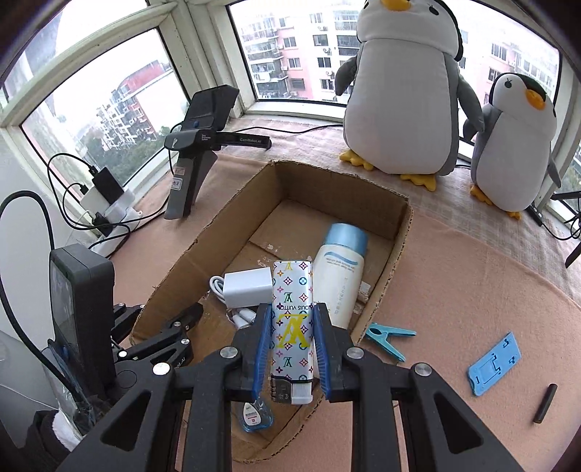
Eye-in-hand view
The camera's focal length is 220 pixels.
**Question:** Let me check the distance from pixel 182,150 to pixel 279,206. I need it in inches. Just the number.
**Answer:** 6.4

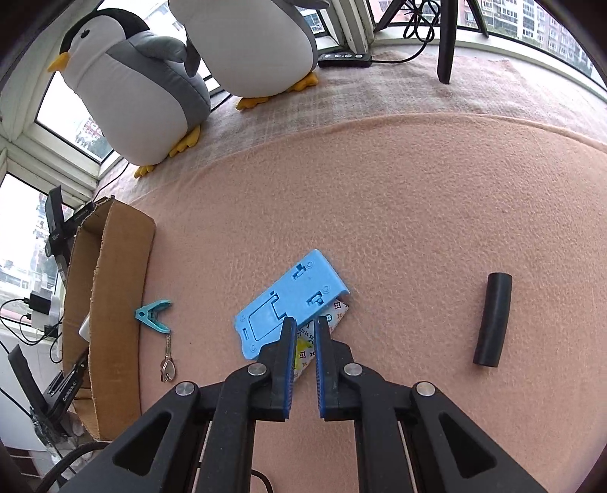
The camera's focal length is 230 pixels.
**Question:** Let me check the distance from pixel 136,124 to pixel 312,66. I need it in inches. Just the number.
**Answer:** 9.0

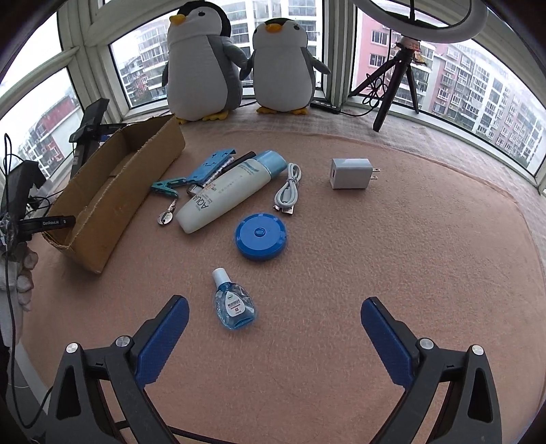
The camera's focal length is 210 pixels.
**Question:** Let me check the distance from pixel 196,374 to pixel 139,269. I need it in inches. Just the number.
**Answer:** 5.1

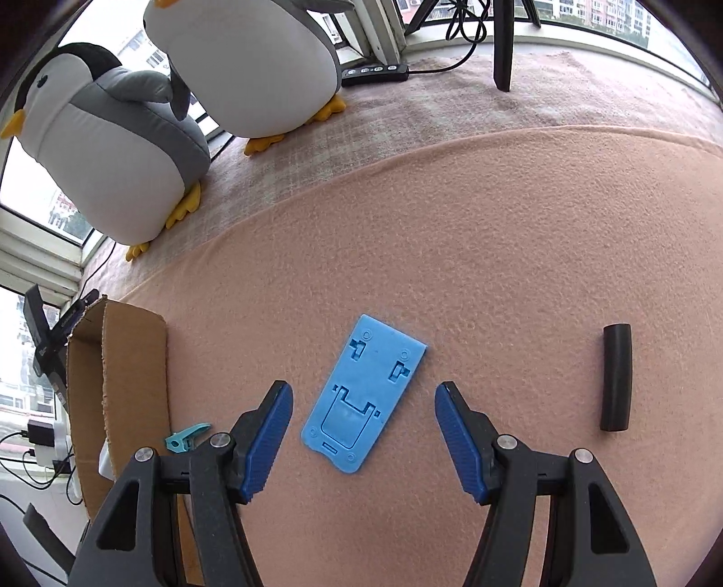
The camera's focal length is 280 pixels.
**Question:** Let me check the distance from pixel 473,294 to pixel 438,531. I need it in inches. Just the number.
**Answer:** 4.9

